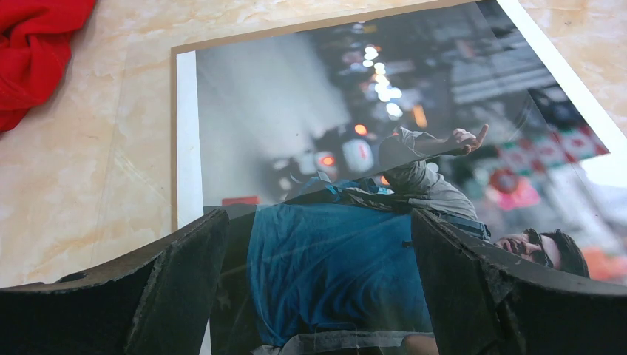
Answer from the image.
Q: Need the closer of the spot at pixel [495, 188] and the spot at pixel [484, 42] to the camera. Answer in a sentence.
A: The nearer to the camera, of the spot at pixel [495, 188] and the spot at pixel [484, 42], is the spot at pixel [495, 188].
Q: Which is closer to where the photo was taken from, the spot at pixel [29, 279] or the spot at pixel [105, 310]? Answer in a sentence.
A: Between the spot at pixel [105, 310] and the spot at pixel [29, 279], the nearer to the camera turns out to be the spot at pixel [105, 310].
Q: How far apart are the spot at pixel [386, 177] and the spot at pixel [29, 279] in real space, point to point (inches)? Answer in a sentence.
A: The vector from the spot at pixel [386, 177] to the spot at pixel [29, 279] has a length of 8.9 inches.
